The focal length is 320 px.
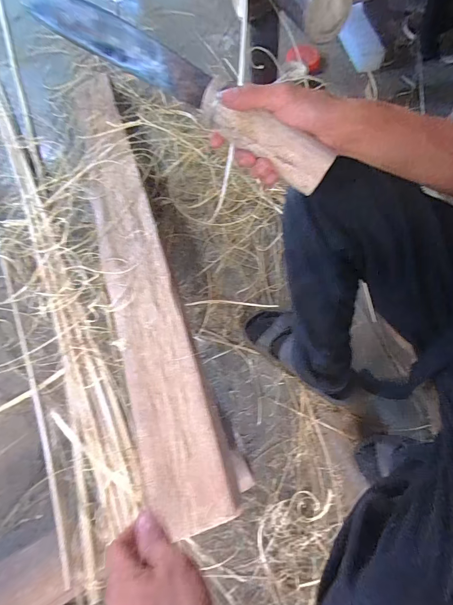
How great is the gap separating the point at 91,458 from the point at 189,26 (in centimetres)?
122.8

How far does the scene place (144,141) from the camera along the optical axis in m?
0.781

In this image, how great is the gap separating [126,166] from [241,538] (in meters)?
0.764

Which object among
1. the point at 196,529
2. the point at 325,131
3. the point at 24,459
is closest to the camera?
the point at 325,131

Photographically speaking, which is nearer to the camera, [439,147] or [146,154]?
[439,147]

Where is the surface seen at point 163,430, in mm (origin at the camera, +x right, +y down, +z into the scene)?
(-90, 189, 479)

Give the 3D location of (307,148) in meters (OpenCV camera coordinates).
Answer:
(0.074, -0.138, 0.285)

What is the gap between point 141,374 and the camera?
0.532 meters

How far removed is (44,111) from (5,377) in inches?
28.82

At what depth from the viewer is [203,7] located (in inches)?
40.67

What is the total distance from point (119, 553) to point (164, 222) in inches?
25.87

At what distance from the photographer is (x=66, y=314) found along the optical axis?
0.641m

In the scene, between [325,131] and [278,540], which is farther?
[278,540]

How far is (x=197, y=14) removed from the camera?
1.039m

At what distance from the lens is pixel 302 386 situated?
601 mm

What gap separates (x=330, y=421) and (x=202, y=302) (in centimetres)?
34.5

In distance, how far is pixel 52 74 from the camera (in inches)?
37.94

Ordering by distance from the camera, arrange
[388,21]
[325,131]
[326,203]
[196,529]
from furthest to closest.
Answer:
[388,21]
[196,529]
[326,203]
[325,131]

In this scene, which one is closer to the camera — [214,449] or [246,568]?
[214,449]

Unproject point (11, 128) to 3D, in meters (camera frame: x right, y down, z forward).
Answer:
(-0.571, -0.467, 0.926)

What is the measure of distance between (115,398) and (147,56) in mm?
481

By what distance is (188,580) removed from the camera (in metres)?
0.206

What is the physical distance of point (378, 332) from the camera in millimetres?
618
